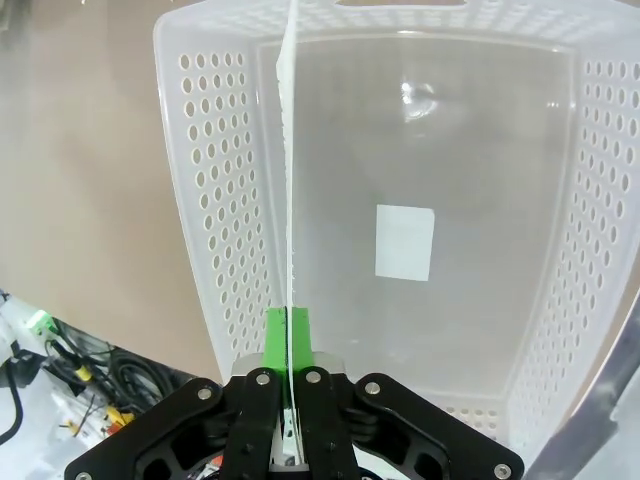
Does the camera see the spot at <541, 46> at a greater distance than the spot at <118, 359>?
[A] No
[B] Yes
[A]
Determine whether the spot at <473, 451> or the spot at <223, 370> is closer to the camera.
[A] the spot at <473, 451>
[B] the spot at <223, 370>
[A]
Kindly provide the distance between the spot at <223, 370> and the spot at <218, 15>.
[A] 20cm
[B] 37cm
[A]
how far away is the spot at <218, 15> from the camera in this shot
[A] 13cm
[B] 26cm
[A]
